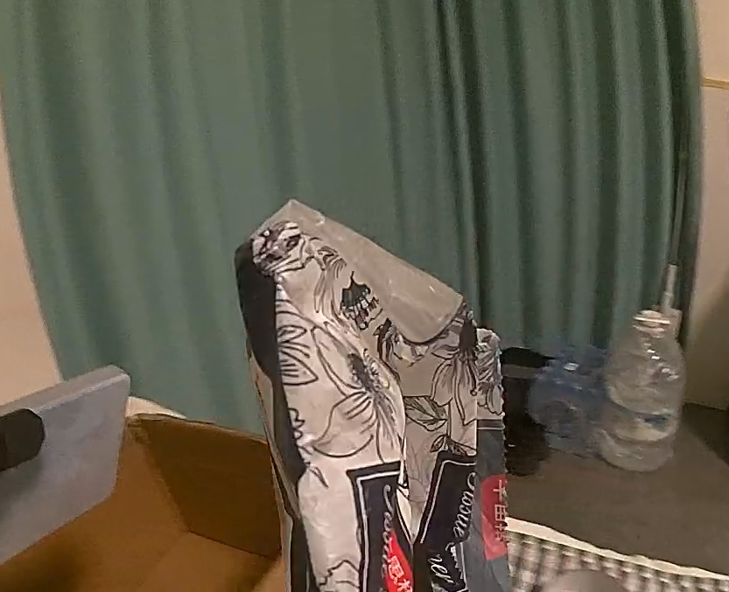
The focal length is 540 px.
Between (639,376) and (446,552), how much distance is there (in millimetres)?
1363

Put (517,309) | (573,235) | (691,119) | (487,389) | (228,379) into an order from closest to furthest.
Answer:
(487,389) < (228,379) < (691,119) < (573,235) < (517,309)

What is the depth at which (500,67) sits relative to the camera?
1796 millimetres

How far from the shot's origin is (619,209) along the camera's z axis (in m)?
1.687

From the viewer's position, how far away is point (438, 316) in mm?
121

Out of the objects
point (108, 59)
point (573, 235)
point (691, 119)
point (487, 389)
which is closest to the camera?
point (487, 389)

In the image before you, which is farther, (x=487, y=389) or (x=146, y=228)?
(x=146, y=228)

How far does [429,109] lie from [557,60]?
0.491 m

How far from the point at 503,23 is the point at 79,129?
4.976 ft

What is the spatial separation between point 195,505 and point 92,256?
0.618m

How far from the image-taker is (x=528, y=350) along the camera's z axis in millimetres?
2060

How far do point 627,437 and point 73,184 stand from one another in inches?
56.74

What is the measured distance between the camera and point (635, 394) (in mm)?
1280

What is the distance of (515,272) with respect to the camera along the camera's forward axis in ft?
6.511

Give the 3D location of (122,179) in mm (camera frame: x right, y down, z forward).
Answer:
(-429, -228, 896)

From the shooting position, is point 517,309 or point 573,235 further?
point 517,309

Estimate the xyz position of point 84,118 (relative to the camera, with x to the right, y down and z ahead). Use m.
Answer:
(-0.470, -0.330, 0.808)

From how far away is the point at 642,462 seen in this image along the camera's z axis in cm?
131.7

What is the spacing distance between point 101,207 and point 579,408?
1.296 meters

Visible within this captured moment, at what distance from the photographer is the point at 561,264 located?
1.876m

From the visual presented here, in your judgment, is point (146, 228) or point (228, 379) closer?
point (146, 228)

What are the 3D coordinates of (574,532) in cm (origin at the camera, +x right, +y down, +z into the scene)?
(52.1, 56.0, 115.5)

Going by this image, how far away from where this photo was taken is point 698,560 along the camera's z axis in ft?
3.272
